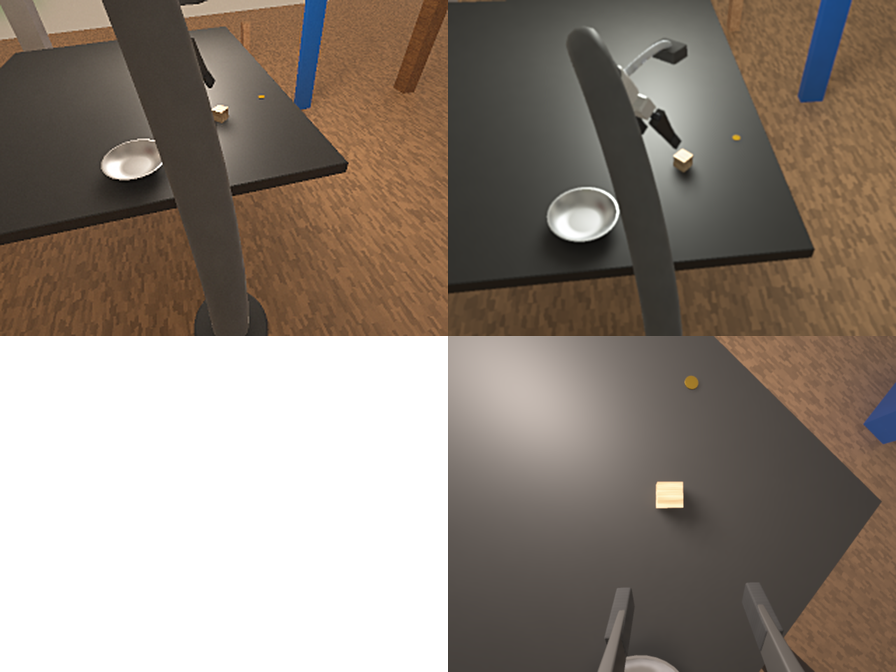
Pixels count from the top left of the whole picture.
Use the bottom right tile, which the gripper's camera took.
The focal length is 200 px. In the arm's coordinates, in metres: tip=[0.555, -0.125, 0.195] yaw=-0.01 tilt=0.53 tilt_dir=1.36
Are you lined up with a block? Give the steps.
Block: pixel (669, 495)
Where the gripper would land: (667, 554)
Error right in the image ≈ 0.001 m
Error up in the image ≈ 0.075 m
Image right, in the arm's axes = (cos(yaw), sin(yaw)) = (cos(-0.01), sin(-0.01)) = (1.000, -0.010)
Image up, in the arm's axes = (-sin(yaw), cos(yaw)) = (0.010, 1.000)
Move = error right × image right + error up × image up = 0.001 × (1.000, -0.010) + 0.075 × (0.010, 1.000) = (0.002, 0.075) m
Target = tip + move = (0.555, -0.125) + (0.002, 0.075) = (0.557, -0.050) m
Length of the move = √(0.002² + 0.075²) = 0.075 m
Lined up (within 0.02 m)? 0.075 ≥ 0.02, so no
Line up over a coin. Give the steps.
Coin: pixel (691, 382)
Where the gripper would land: (667, 554)
Error right in the image ≈ 0.040 m
Error up in the image ≈ 0.228 m
Image right, in the arm's axes = (cos(yaw), sin(yaw)) = (cos(-0.01), sin(-0.01)) = (1.000, -0.010)
Image up, in the arm's axes = (-sin(yaw), cos(yaw)) = (0.010, 1.000)
Move = error right × image right + error up × image up = 0.040 × (1.000, -0.010) + 0.228 × (0.010, 1.000) = (0.042, 0.228) m
Target = tip + move = (0.555, -0.125) + (0.042, 0.228) = (0.597, 0.103) m
Length of the move = √(0.042² + 0.228²) = 0.232 m
Lined up already (within 0.02 m)? 0.232 ≥ 0.02, so no
